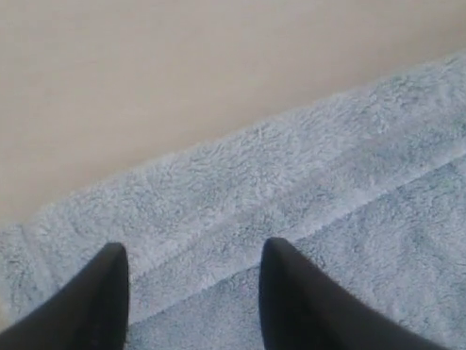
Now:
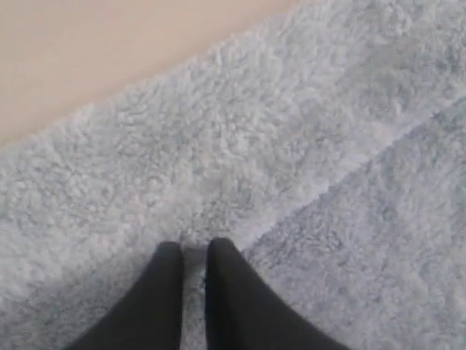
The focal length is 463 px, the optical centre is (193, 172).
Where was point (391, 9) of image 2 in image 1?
[376, 116]
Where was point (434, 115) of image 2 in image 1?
[396, 188]
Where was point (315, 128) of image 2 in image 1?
[317, 188]
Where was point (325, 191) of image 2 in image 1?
[319, 228]
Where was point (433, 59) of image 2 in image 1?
[398, 153]
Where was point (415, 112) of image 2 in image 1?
[383, 185]
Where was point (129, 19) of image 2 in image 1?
[201, 97]
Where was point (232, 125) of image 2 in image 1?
[264, 179]
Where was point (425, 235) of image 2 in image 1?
[380, 265]
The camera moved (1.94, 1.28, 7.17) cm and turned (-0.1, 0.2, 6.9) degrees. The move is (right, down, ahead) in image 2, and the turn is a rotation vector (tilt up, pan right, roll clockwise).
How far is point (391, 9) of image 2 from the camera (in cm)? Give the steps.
In image 1: (376, 116)
Lens distortion: small
Without the rotation = (376, 116) rotated by (0.1, -0.2, -6.9) degrees = (366, 94)
Parallax in y = 94 - 9 = 85 px
Pixels from centre = 94 - 172 = -78 px
Depth = (focal length * move down - pixels from centre * move ahead) / parallax = (463 * 1.28 - (-78) * 7.17) / 85 = (592.64 - (-559.26)) / 85 = 1151.9 / 85 = 13.6 cm
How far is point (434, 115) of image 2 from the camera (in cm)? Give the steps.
In image 1: (396, 188)
Lens distortion: small
Without the rotation = (396, 188) rotated by (0.1, -0.2, -6.9) degrees = (394, 163)
Parallax in y = 163 - 115 = 48 px
Pixels from centre = 163 - 172 = -9 px
Depth = (focal length * move down - pixels from centre * move ahead) / parallax = (463 * 1.28 - (-9) * 7.17) / 48 = (592.64 - (-64.53)) / 48 = 657.17 / 48 = 13.7 cm
